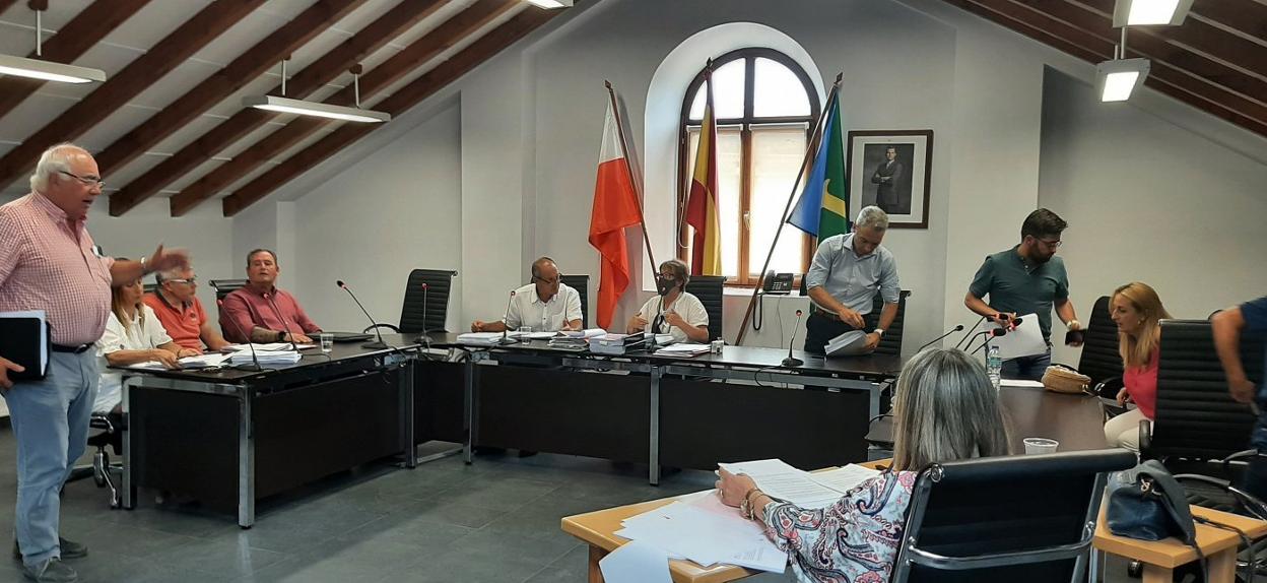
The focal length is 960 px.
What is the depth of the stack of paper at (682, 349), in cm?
507.4
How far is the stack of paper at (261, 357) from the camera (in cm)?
432.0
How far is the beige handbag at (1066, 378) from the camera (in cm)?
384.8
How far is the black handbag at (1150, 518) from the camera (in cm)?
210.4
